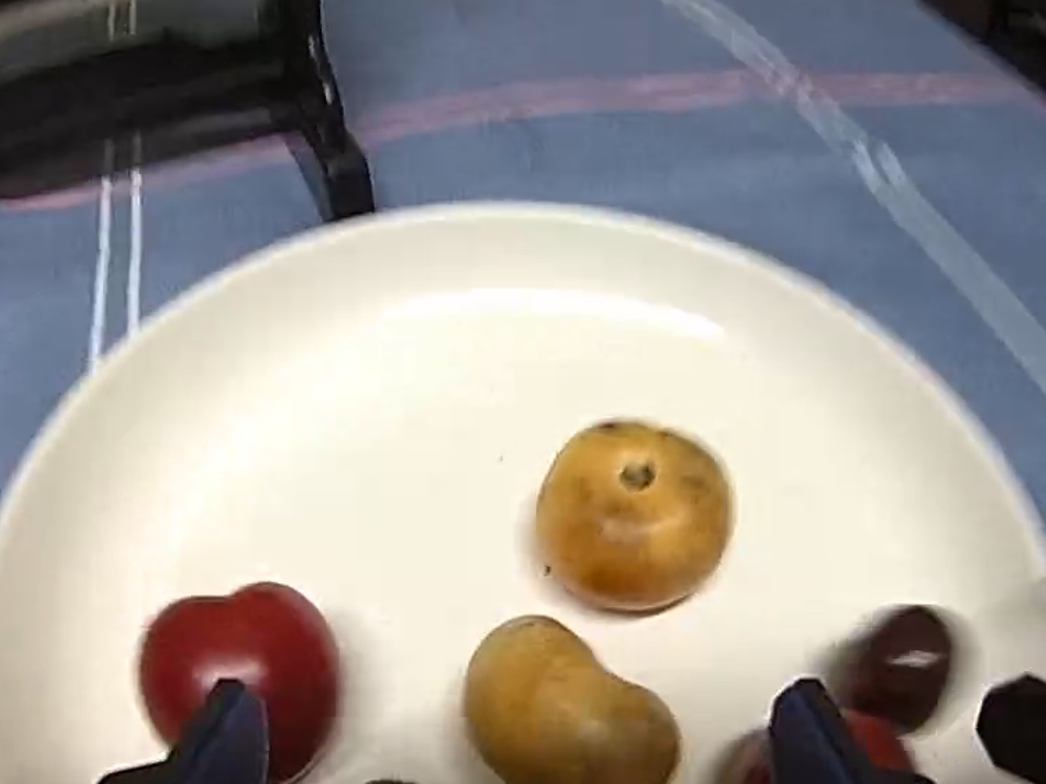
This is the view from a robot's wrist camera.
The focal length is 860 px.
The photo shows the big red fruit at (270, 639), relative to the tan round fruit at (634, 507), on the left.
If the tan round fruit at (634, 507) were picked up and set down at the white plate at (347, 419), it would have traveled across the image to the left.
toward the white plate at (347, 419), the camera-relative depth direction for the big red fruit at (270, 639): farther
